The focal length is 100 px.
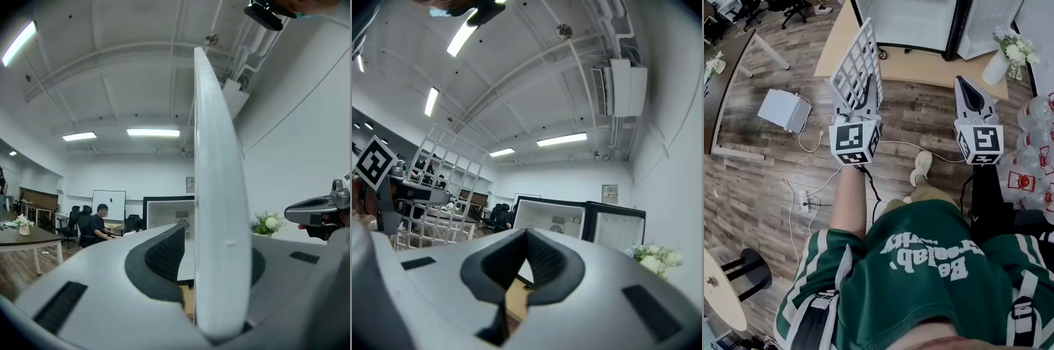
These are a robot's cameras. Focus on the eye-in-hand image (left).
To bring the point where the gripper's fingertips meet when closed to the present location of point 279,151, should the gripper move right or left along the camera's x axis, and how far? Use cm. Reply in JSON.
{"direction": "right", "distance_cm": 155.4}

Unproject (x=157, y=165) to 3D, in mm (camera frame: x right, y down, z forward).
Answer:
(-625, -352, 3681)

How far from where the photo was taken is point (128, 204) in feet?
10.496

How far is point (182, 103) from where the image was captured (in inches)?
86.79

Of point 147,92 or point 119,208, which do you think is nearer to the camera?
point 147,92

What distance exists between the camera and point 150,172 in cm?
357.7

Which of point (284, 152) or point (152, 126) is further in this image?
point (152, 126)

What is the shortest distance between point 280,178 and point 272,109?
1.213 m

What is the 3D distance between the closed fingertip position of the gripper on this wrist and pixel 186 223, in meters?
0.631

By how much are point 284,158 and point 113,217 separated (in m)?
4.376

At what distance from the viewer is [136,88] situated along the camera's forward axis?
5.963ft

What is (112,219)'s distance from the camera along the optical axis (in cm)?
298.0

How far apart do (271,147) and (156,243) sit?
2018mm

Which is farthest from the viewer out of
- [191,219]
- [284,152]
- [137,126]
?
[137,126]

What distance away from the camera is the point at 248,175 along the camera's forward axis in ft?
5.819

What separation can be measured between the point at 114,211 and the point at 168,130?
2939 mm

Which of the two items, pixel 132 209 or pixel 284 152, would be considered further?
pixel 132 209

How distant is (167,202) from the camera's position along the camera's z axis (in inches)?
20.71

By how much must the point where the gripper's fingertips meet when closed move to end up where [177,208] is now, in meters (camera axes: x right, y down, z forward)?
(-0.006, 0.184, 0.604)

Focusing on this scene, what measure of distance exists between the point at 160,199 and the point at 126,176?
10.991ft

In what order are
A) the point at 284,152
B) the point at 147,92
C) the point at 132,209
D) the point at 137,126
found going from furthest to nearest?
the point at 132,209
the point at 137,126
the point at 147,92
the point at 284,152

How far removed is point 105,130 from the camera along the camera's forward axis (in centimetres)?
269.2

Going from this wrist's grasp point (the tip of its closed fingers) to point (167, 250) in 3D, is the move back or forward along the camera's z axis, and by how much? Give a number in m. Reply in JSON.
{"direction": "back", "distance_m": 0.033}

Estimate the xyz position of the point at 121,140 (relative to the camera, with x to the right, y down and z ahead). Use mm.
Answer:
(-1773, -1101, 3210)

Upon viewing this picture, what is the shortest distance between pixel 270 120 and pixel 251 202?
158.1 cm

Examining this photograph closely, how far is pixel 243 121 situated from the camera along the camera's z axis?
184.3 cm

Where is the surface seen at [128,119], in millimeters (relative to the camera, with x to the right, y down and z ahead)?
(-1328, -1517, 2577)
